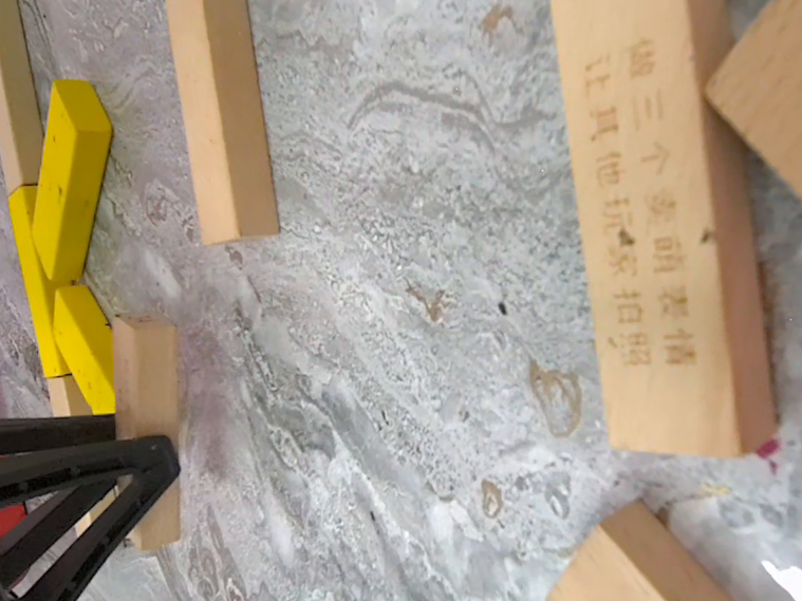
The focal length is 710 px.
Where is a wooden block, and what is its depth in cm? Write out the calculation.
Pixel: (641, 22)
Endpoints: (578, 209), (745, 189)
Size in pixels = sqrt((745 - 578)**2 + (209 - 189)**2) = 168 px
Physical size ~ 2.7 cm
Depth = focal length * physical size / size in pixels = 710 * 2.7 / 168 = 11.4 cm
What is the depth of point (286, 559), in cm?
25.1
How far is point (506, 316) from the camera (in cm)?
15.9
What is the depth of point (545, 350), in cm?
15.3
